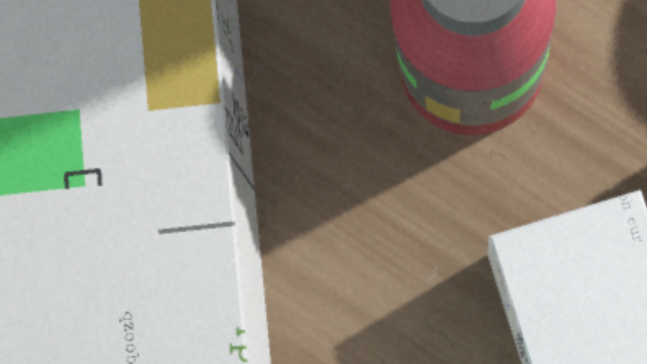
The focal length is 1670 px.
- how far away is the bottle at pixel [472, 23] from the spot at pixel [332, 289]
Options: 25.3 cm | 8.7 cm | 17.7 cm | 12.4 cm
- 12.4 cm
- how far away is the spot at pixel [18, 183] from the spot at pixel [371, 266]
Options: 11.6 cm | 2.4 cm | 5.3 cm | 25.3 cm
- 11.6 cm
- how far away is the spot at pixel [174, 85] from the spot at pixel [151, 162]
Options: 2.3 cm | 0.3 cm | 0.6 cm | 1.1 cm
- 2.3 cm
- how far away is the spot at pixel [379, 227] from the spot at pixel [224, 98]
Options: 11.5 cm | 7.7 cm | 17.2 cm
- 7.7 cm
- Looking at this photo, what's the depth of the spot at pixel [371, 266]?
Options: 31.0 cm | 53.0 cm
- 53.0 cm
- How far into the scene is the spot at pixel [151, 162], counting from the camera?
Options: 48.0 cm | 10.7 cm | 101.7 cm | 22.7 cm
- 48.0 cm
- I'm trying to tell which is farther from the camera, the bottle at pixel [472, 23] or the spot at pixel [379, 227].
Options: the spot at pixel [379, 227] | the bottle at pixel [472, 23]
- the spot at pixel [379, 227]
